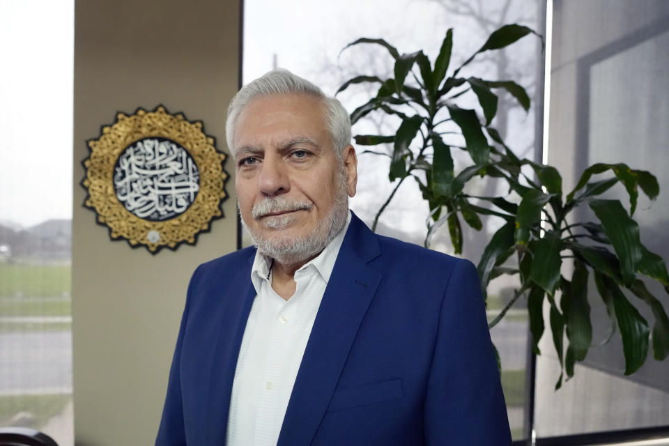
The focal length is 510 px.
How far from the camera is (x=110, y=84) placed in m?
2.56

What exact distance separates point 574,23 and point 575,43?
12 cm

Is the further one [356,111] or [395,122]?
[395,122]

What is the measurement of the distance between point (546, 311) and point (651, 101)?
4.74 feet

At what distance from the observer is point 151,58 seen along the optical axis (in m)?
2.60

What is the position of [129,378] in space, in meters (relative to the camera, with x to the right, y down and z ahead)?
(-1.04, 0.79, 2.62)

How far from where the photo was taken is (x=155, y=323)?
2643mm

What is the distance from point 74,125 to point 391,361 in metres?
2.19

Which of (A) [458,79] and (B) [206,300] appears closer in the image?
(B) [206,300]

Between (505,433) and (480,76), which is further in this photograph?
(480,76)

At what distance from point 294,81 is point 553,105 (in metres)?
2.47

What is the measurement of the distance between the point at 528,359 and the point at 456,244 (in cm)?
140

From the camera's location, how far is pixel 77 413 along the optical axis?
257 centimetres

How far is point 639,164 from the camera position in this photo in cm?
317

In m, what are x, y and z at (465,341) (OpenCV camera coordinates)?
(0.25, 0.23, 0.99)

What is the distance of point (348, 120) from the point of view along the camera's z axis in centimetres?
123

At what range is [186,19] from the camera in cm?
264

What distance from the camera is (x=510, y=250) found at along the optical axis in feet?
6.03

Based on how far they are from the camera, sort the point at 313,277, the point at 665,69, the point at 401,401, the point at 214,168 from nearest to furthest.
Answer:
1. the point at 401,401
2. the point at 313,277
3. the point at 214,168
4. the point at 665,69

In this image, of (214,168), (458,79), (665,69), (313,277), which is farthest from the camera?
(665,69)

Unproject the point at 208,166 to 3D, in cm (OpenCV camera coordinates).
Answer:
(-65, -29, 264)

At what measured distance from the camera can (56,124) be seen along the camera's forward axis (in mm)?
2586

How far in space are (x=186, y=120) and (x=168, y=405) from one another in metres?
1.69
